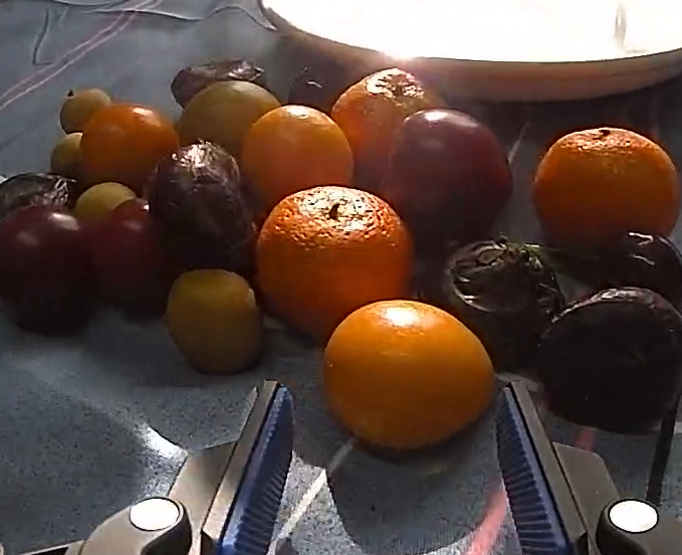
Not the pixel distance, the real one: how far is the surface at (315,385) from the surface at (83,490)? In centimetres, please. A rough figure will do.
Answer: That's roughly 6 cm.
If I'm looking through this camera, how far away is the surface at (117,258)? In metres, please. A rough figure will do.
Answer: About 0.18 m from the camera.
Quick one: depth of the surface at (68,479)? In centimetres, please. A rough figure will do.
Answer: 13 cm, roughly.
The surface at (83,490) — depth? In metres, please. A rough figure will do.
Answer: 0.13 m or so.
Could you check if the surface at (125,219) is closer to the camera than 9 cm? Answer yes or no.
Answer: no
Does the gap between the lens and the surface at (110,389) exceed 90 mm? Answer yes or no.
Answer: yes
